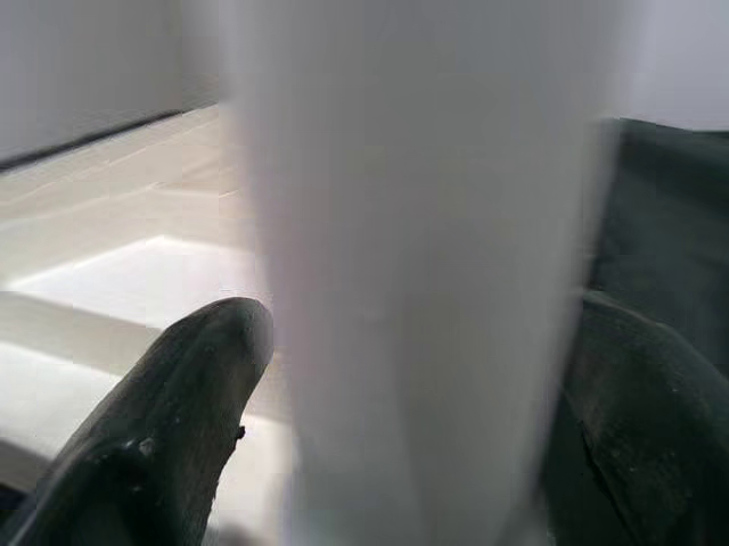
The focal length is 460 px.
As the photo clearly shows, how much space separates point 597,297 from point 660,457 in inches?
1.30

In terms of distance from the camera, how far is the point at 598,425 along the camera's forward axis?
0.229 feet

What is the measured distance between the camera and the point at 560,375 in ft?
0.261

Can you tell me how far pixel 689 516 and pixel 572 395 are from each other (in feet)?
0.067

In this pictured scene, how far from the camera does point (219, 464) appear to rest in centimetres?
7.4

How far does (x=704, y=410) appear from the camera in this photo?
6.3 centimetres

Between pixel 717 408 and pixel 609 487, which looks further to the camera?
pixel 609 487

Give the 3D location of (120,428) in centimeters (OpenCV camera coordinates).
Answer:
(-3.1, 2.0, 5.8)

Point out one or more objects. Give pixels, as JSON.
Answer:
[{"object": "leg", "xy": [422, 262]}]

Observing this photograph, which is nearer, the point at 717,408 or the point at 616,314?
the point at 717,408

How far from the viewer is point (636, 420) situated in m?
0.065

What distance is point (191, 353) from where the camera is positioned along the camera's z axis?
7.1cm

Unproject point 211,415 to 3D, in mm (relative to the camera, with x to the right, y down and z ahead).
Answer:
(-24, 23, 71)

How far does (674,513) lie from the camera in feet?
0.206

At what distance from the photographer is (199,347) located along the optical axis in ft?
0.240

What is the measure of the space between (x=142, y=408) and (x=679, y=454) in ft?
0.235
